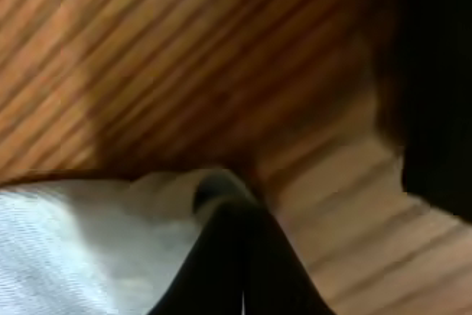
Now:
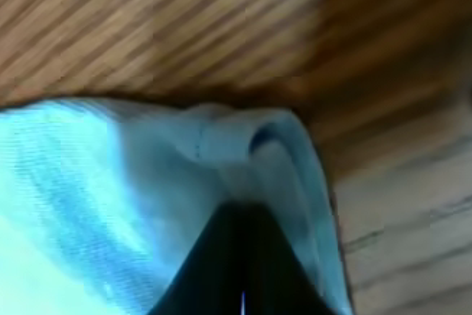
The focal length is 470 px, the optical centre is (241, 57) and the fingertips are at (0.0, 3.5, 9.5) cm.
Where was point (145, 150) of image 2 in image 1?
[101, 221]
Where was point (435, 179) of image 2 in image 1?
[357, 204]
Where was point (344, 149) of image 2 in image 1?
[276, 191]
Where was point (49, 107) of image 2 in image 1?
[3, 196]
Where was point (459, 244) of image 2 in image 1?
[394, 259]
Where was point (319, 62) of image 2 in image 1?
[237, 120]
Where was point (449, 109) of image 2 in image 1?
[358, 142]
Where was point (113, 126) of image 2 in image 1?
[67, 204]
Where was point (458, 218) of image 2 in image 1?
[385, 236]
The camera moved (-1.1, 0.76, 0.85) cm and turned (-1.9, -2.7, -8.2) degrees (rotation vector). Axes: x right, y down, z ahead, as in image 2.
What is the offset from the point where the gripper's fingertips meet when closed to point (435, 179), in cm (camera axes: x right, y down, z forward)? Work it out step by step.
Match in image 1: (357, 204)
Lens distortion: small
With the camera's turn undone = (357, 204) rotated by (1.9, 2.7, 8.2) degrees = (358, 205)
Shift in x = 358 - 435 = -77 px
Pixels from centre = 358 - 241 = 117 px
Depth = (focal length * move right - pixels from centre * move ahead) / shift = (470 * (-1.1) - 117 * 0.85) / (-77) = (-517 - 99.45) / (-77) = -616.45 / (-77) = 8.0 cm
Right of the camera = (x - centre x) * depth / focal length = (435 - 241) * 8.0 / 470 = 3.3 cm
Down from the camera = (y - centre y) * depth / focal length = (179 - 57) * 8.0 / 470 = 2.1 cm
Offset = (right, down, depth) - fingertips = (3.3, 2.1, 8.0) - (0.0, 3.5, 9.5) = (3.3, -1.4, -1.5) cm
Is that point where the fingertips would close? no
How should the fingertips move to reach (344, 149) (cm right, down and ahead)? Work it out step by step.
Match in image 1: (276, 191)
Lens distortion: small
With the camera's turn undone = (276, 191) rotated by (1.9, 2.7, 8.2) degrees = (280, 180)
Shift in x = 280 - 344 = -64 px
Pixels from centre = 280 - 241 = 39 px
Depth = (focal length * move right - pixels from centre * move ahead) / shift = (470 * (-1.1) - 39 * 0.85) / (-64) = (-517 - 33.15) / (-64) = -550.15 / (-64) = 8.6 cm
Right of the camera = (x - centre x) * depth / focal length = (344 - 241) * 8.6 / 470 = 1.9 cm
Down from the camera = (y - centre y) * depth / focal length = (149 - 57) * 8.6 / 470 = 1.7 cm
Offset = (right, down, depth) - fingertips = (1.9, 1.7, 8.6) - (0.0, 3.5, 9.5) = (1.9, -1.8, -0.9) cm
Is that point where the fingertips would close? no
